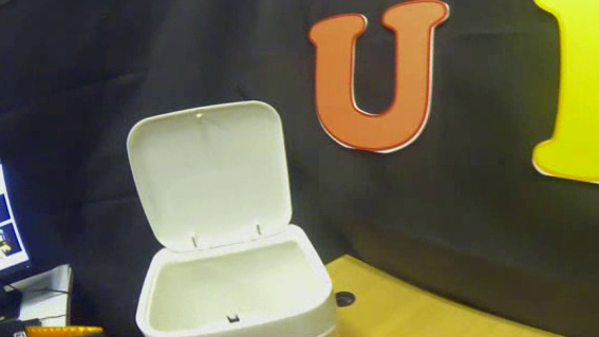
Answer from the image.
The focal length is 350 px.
Input: Compare the depth of the bin @ 235,328 and the surface at 299,136; which is closer to the camera?
Output: the bin @ 235,328
Input: What distance separates the surface at 382,268 from the camera? [cm] Roughly is fine.
Output: 71 cm
Input: Judge whether the surface at 596,86 lies more than 49 cm away from the camera. Yes or no?
Output: no
Input: Roughly how far is the surface at 198,155 from the bin @ 235,328 in the actual scene? [cm] Roughly is fine.
Output: 25 cm
Input: What distance is the surface at 198,155 from the camera at? [cm] Roughly is fine.
Output: 43 cm
Input: At what distance from the camera does the surface at 155,58 appear? [cm] Roughly is fine.
Output: 90 cm
